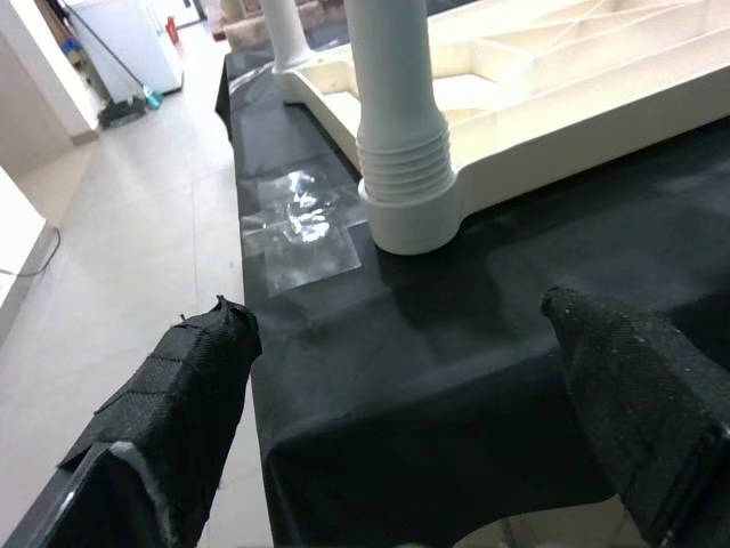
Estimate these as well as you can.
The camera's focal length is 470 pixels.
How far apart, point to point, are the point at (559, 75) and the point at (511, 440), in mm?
296 millimetres.
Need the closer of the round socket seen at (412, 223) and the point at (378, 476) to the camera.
The point at (378, 476).
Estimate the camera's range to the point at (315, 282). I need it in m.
0.252 metres.
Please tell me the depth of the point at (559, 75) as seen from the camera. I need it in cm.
35.6 centimetres.
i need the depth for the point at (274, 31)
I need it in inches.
18.4 inches.
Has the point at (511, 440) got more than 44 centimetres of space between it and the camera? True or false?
False.
